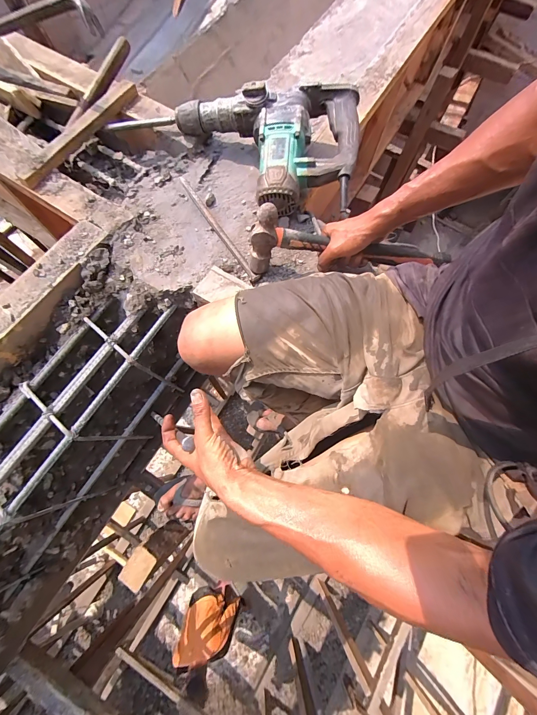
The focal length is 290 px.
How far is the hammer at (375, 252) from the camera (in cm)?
50.6
